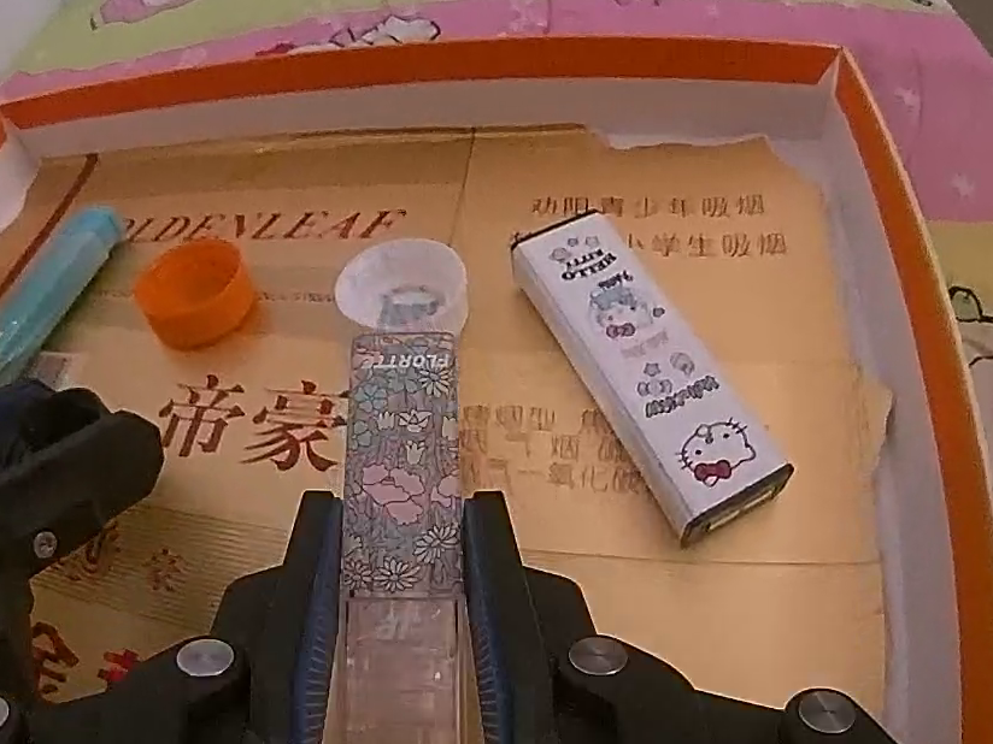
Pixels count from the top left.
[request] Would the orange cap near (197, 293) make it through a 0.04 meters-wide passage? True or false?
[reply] True.
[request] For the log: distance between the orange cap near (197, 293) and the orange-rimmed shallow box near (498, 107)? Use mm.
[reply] 104 millimeters.
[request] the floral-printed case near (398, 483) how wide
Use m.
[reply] 0.019 meters.
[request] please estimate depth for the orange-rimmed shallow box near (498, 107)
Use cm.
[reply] 21.8 centimeters.
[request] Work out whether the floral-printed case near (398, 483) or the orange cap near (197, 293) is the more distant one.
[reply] The orange cap.
